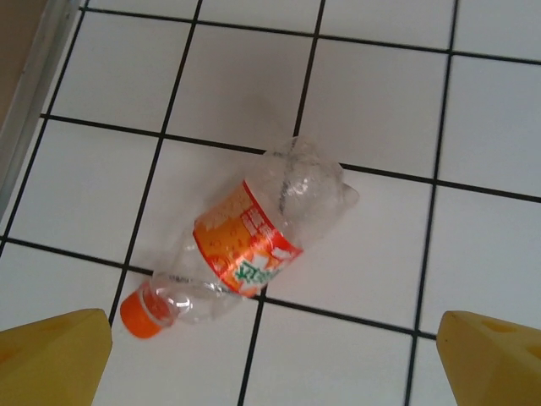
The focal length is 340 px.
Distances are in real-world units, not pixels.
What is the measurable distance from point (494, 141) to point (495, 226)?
5.9 centimetres

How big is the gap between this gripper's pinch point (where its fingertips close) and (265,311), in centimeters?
13.2

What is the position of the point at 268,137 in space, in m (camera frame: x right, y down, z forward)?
(0.000, -0.049, 0.244)

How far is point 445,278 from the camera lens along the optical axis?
0.213 meters

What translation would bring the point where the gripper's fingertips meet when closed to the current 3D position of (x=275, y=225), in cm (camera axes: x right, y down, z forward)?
(0.2, -2.4, 8.0)

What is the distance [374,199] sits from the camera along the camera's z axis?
228 mm

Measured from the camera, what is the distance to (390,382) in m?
0.205

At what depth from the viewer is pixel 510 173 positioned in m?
0.222

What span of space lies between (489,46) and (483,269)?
16.1 centimetres

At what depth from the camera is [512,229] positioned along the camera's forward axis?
0.215 m

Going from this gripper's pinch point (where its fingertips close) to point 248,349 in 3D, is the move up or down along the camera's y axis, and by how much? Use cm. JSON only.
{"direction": "down", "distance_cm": 6.0}

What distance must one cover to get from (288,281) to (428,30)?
21.2 centimetres

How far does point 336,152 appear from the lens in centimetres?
23.7

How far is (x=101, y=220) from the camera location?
9.60 inches

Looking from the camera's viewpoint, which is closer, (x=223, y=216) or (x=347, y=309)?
(x=223, y=216)

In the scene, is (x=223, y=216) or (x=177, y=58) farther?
(x=177, y=58)

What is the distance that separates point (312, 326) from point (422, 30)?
229 mm

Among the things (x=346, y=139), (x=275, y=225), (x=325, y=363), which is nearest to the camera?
(x=275, y=225)

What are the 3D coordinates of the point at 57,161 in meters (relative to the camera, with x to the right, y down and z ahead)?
(-0.164, -0.033, 0.257)

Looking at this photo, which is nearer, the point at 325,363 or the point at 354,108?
the point at 325,363

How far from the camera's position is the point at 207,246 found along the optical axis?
0.178 meters

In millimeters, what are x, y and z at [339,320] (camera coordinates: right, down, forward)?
(45, 74, 215)

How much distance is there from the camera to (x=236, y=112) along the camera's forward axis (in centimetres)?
25.0

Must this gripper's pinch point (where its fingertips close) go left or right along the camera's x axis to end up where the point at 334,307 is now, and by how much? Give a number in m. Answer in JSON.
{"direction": "right", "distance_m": 0.041}

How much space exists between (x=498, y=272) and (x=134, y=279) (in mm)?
241

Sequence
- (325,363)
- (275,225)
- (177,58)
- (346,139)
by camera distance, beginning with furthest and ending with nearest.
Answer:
(177,58), (346,139), (325,363), (275,225)

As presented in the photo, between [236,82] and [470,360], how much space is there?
232 mm
